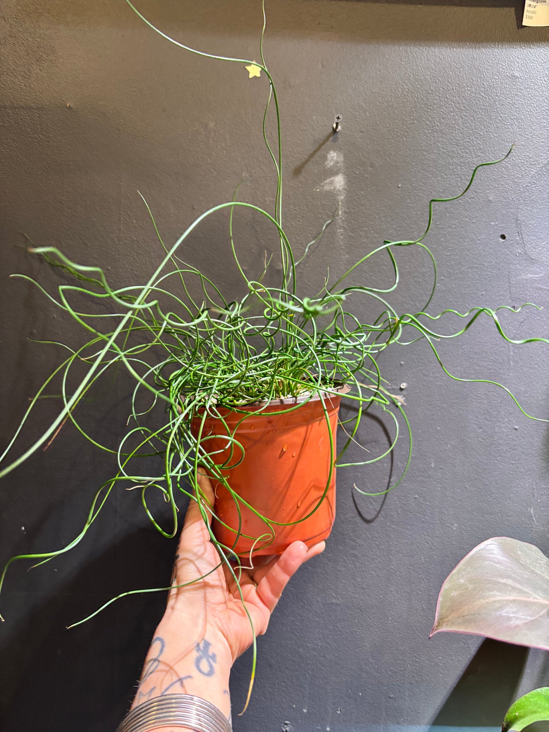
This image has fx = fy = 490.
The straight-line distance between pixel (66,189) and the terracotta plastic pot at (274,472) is 0.349 m.
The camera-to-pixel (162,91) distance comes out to 0.480 m.
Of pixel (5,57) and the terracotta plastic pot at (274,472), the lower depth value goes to the terracotta plastic pot at (274,472).
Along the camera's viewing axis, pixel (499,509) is 0.501 m out.
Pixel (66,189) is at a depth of 0.486 m.
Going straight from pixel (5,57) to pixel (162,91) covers 0.158 m.
